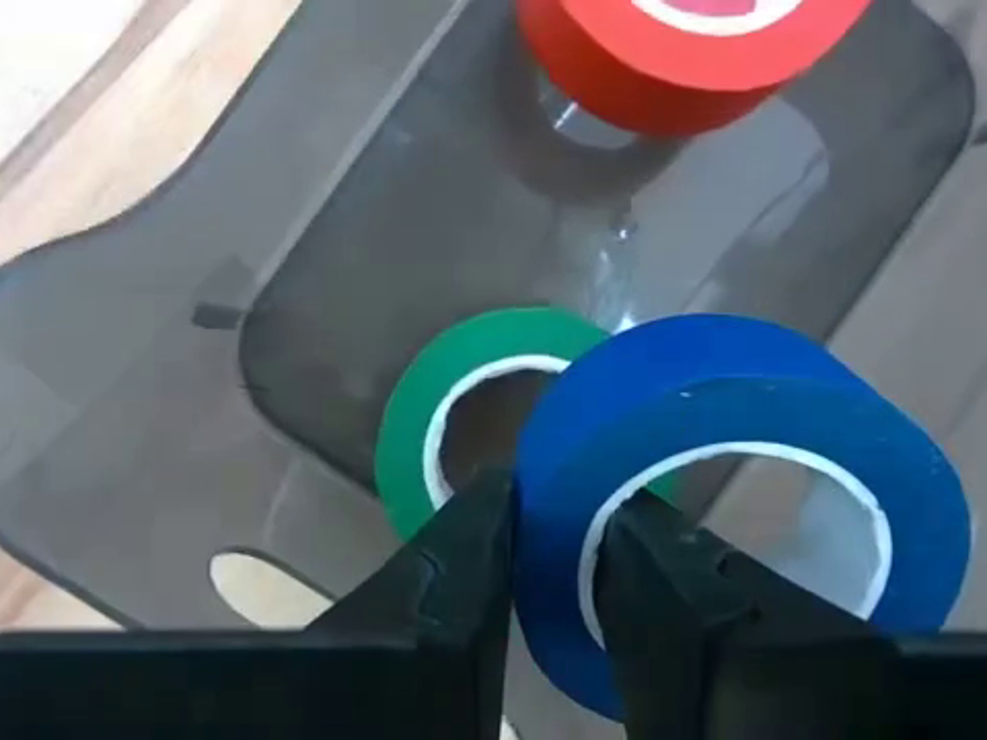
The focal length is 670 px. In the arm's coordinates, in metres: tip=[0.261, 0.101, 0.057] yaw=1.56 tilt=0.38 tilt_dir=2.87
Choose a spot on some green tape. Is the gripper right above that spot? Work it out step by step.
Green tape: pixel (513, 340)
Going straight down, the gripper lands at: (550, 493)
Error right in the picture ≈ 0.000 m
Error up in the picture ≈ 0.028 m
Picture right, in the arm's axes = (cos(yaw), sin(yaw)) = (cos(1.56), sin(1.56)) = (0.011, 1.000)
Picture up, in the arm's axes = (-sin(yaw), cos(yaw)) = (-1.000, 0.011)
Move = error right × picture right + error up × picture up = 0.000 × (0.011, 1.000) + 0.028 × (-1.000, 0.011) = (-0.028, 0.000) m
Goal = tip + move = (0.261, 0.101) + (-0.028, 0.000) = (0.233, 0.101) m
Distance to move = √((-0.028)² + 0.000²) = 0.028 m
Lined up (within 0.02 m)? 0.028 ≥ 0.02, so no
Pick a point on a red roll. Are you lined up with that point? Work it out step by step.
Red roll: pixel (669, 64)
Going straight down, the gripper lands at: (550, 493)
Error right in the picture ≈ 0.024 m
Error up in the picture ≈ 0.076 m
Picture right, in the arm's axes = (cos(yaw), sin(yaw)) = (cos(1.56), sin(1.56)) = (0.011, 1.000)
Picture up, in the arm's axes = (-sin(yaw), cos(yaw)) = (-1.000, 0.011)
Move = error right × picture right + error up × picture up = 0.024 × (0.011, 1.000) + 0.076 × (-1.000, 0.011) = (-0.076, 0.025) m
Goal = tip + move = (0.261, 0.101) + (-0.076, 0.025) = (0.185, 0.126) m
Distance to move = √((-0.076)² + 0.025²) = 0.080 m
Lined up (within 0.02 m)? 0.080 ≥ 0.02, so no
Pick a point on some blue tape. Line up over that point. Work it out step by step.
Blue tape: pixel (700, 381)
Going straight down, the gripper lands at: (550, 493)
Error right in the picture ≈ 0.015 m
Error up in the picture ≈ 0.018 m
Picture right, in the arm's axes = (cos(yaw), sin(yaw)) = (cos(1.56), sin(1.56)) = (0.011, 1.000)
Picture up, in the arm's axes = (-sin(yaw), cos(yaw)) = (-1.000, 0.011)
Move = error right × picture right + error up × picture up = 0.015 × (0.011, 1.000) + 0.018 × (-1.000, 0.011) = (-0.018, 0.015) m
Goal = tip + move = (0.261, 0.101) + (-0.018, 0.015) = (0.243, 0.116) m
Distance to move = √((-0.018)² + 0.015²) = 0.023 m
Lined up before the move (within 0.02 m)? 0.023 ≥ 0.02, so no
